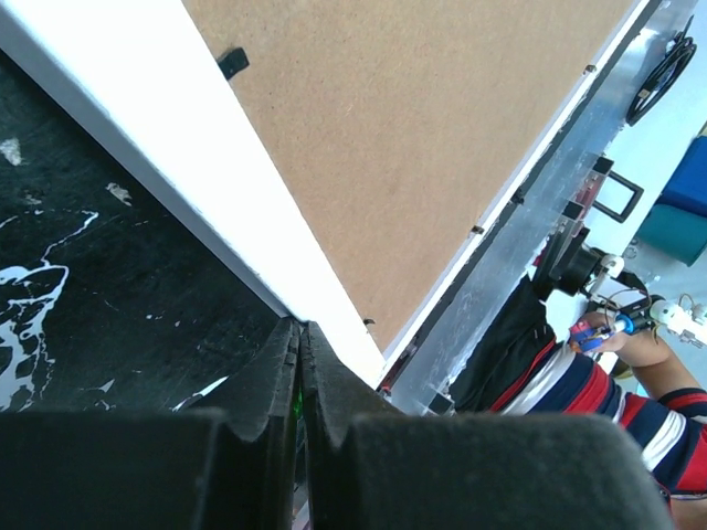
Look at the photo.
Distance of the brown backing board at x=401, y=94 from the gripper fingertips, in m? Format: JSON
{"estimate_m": 0.077}

